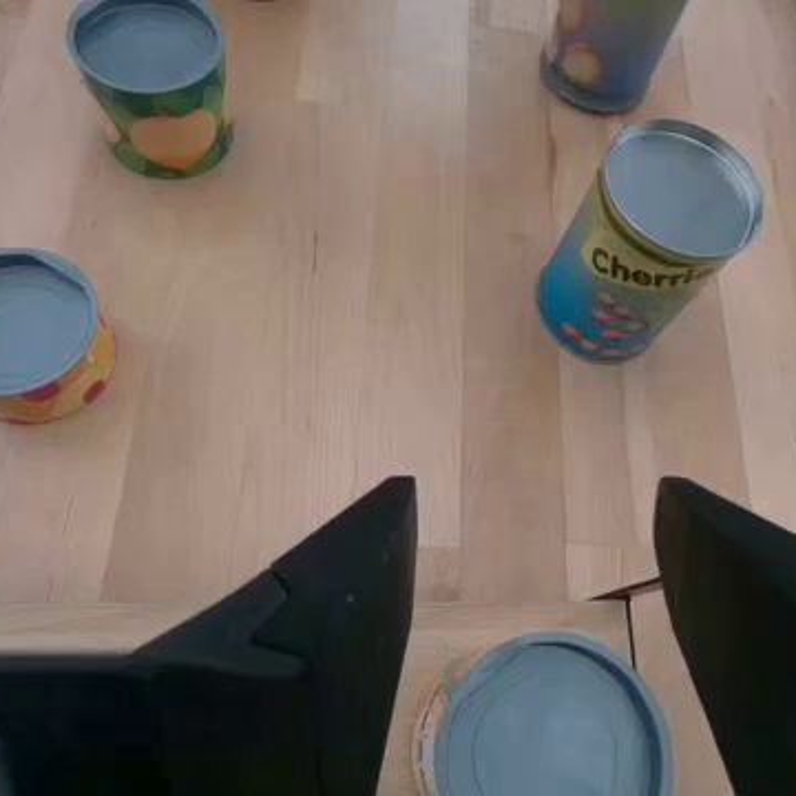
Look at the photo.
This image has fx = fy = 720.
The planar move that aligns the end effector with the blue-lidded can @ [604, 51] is 6.4 cm right and 9.6 cm up.
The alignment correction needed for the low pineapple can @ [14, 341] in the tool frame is 18.8 cm left and 2.2 cm down.
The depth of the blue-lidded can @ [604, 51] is 40.4 cm.
